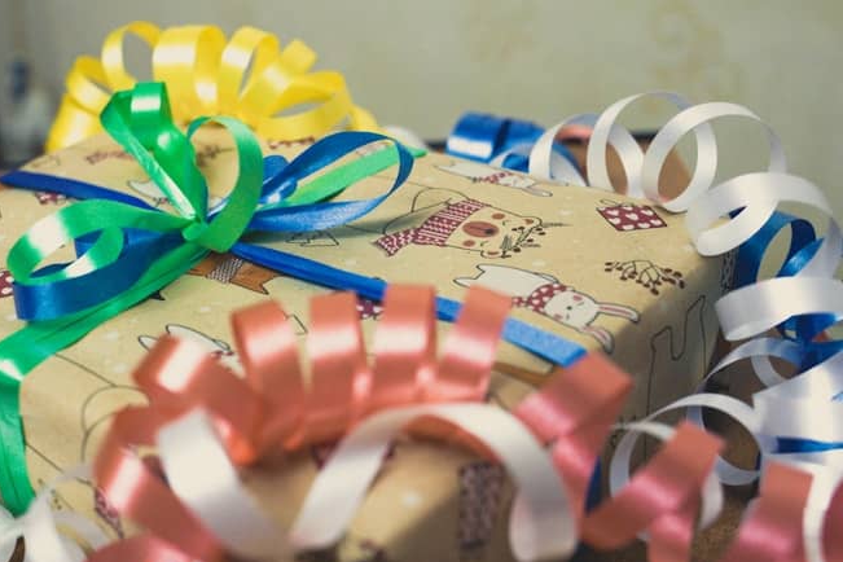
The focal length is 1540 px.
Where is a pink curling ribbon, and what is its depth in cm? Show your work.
Position in the image: (360, 431)
Endpoints: (117, 504), (629, 380)
Size in the image = √((629 - 117)² + (504 - 380)²) = 527 px
True size ≈ 11.0 cm
Distance = focal length × true size / size in the image = 1540 × 11.0 / 527 = 32.1 cm
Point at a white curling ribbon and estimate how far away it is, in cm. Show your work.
Position in the image: (355, 481)
Endpoints: (168, 481), (561, 481)
Size in the image = 561 - 168 = 393 px
True size ≈ 7.8 cm
Distance = focal length × true size / size in the image = 1540 × 7.8 / 393 = 30.6 cm
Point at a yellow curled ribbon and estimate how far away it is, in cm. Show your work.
Position in the image: (214, 84)
Endpoints: (66, 77), (374, 118)
Size in the image = √((374 - 66)² + (118 - 77)²) = 311 px
True size ≈ 9.8 cm
Distance = focal length × true size / size in the image = 1540 × 9.8 / 311 = 48.5 cm
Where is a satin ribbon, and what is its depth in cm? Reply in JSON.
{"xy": [152, 246], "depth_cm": 38.8}
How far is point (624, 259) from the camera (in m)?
0.379
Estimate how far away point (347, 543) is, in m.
0.309
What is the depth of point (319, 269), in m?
0.379
